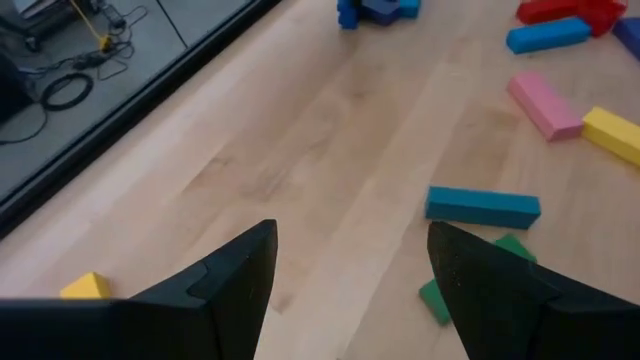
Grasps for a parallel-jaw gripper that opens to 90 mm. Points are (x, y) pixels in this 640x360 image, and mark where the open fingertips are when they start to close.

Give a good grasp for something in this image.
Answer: [[415, 199], [542, 224]]

